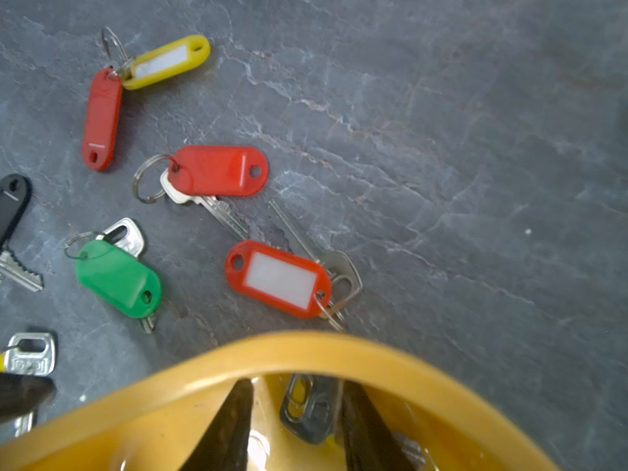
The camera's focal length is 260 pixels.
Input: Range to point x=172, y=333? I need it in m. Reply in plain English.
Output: Point x=172, y=333 is at a depth of 0.117 m.
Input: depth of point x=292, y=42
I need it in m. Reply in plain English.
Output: Point x=292, y=42 has a depth from the camera of 0.127 m.
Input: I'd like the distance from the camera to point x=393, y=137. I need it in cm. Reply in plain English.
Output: The depth of point x=393, y=137 is 11.6 cm.
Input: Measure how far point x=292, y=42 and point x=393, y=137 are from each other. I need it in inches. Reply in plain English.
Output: Point x=292, y=42 and point x=393, y=137 sit about 2.6 in from each other.
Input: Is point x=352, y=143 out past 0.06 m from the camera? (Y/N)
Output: Y
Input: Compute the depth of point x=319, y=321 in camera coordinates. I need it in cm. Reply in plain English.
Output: Point x=319, y=321 is at a depth of 11.1 cm.
